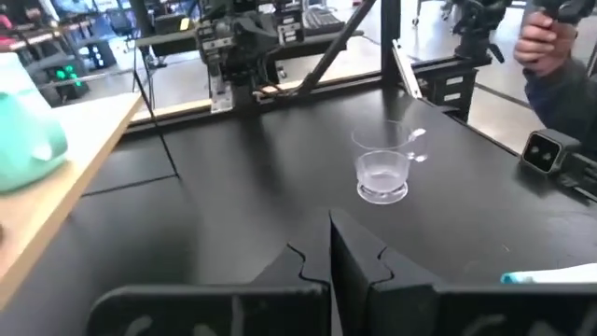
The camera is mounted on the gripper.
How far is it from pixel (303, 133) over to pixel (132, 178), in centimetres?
32.4 centimeters

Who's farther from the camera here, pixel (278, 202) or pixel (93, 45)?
pixel (93, 45)

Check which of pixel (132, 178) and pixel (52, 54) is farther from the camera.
pixel (52, 54)

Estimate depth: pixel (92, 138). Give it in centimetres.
32.5 centimeters

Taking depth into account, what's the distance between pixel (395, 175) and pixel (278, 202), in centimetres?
16.1 centimeters

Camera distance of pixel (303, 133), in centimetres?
59.5 centimeters

